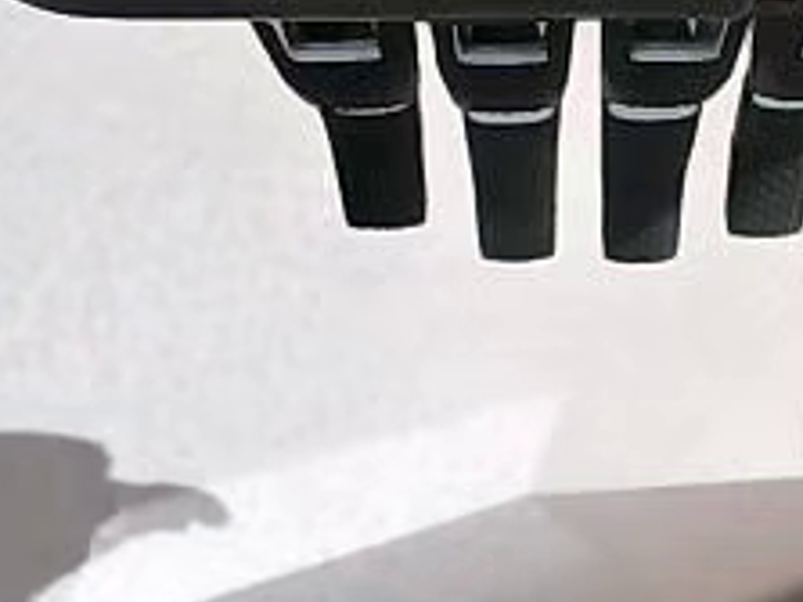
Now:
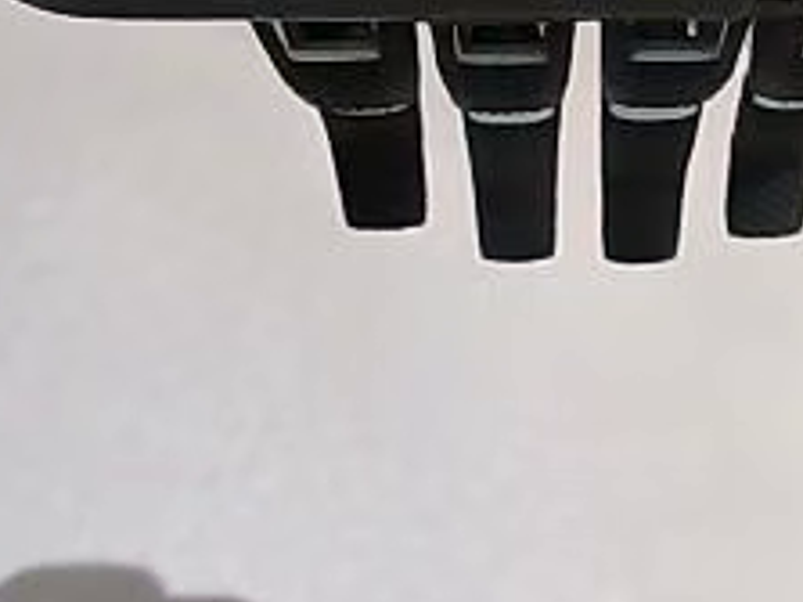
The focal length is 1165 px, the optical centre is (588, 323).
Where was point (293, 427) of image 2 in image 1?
[216, 152]
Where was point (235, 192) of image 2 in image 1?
out of view
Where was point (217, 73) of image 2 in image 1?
out of view
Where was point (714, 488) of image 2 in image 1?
[662, 296]
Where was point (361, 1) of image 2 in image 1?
on the gripper
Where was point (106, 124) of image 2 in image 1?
out of view
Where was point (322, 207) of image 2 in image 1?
out of view
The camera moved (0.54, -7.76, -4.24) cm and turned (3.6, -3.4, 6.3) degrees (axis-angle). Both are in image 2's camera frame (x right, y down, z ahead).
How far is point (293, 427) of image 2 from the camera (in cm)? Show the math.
In image 1: (216, 152)
Lens distortion: small
Corrected for the turn = (216, 152) rotated by (-3.6, 3.4, -6.3) degrees = (281, 265)
Parallax in y = 265 - 427 = -162 px
Pixels from centre = 265 - 323 = -58 px
Depth = (focal length · move down - pixels from centre · move ahead) / parallax = (1165 · (-7.76) - (-58) · (-4.24)) / (-162) = (-9040.4 - 245.92) / (-162) = -9286.32 / (-162) = 57.3 cm
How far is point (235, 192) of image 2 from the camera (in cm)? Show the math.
In image 1: out of view, so can't triangulate
Estimated depth ≈ 60.3 cm
